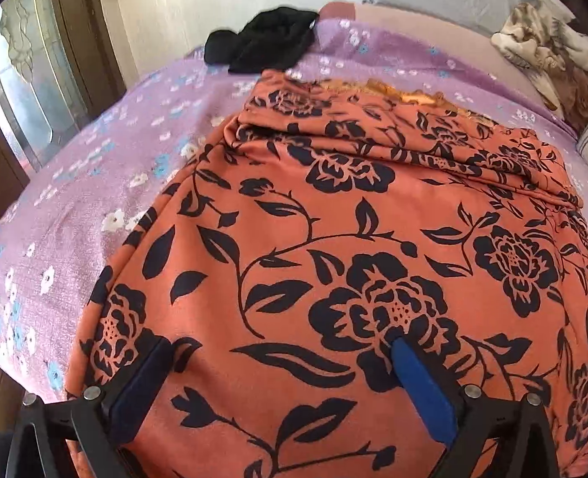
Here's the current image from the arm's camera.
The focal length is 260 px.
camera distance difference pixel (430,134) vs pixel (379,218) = 7.5 centimetres
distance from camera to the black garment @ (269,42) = 45.3 centimetres
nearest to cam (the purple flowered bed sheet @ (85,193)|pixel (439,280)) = pixel (439,280)
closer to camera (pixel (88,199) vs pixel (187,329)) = pixel (187,329)
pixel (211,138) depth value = 20.8 centimetres
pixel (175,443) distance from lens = 7.8 centimetres
